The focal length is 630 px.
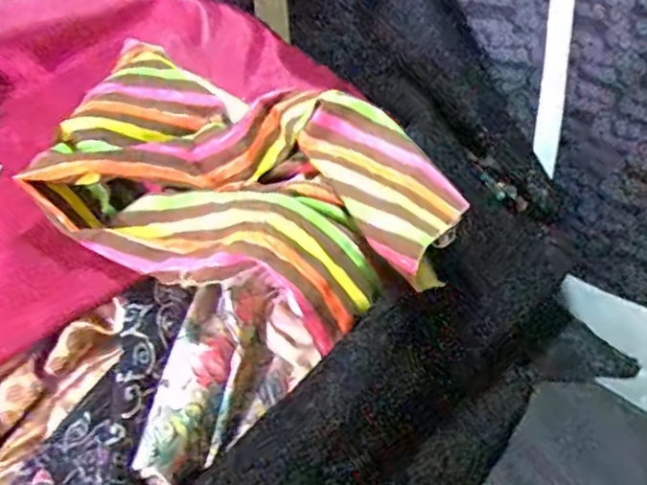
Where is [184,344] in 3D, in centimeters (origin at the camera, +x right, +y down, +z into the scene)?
(-11.6, 8.5, 52.7)

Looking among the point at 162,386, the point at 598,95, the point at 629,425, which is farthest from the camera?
the point at 598,95

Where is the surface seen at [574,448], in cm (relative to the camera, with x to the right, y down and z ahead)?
(22.8, 18.7, 57.4)

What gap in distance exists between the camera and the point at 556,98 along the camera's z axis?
765 mm

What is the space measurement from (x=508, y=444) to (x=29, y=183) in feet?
1.604

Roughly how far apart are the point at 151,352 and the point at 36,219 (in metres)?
0.159

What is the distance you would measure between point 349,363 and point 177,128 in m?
0.273

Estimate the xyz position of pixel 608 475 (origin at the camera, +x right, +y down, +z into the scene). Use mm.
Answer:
(250, 205, 555)

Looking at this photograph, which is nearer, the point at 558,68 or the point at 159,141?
the point at 159,141

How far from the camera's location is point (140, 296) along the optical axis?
54.8 centimetres

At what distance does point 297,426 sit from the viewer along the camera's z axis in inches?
20.55

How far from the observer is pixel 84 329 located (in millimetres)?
571

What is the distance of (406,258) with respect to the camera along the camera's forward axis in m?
0.485

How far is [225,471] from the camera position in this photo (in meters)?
0.522

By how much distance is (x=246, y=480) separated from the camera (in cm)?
51.6

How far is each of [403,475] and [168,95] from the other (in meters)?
0.407

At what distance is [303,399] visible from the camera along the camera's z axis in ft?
1.716

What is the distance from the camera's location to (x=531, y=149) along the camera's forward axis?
0.797m

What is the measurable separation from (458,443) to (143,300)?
30.8 centimetres

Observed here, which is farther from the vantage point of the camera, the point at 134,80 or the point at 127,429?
the point at 134,80

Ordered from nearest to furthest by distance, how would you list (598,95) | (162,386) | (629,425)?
(162,386) < (629,425) < (598,95)

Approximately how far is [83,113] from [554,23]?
1.722ft

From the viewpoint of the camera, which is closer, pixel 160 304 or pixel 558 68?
pixel 160 304
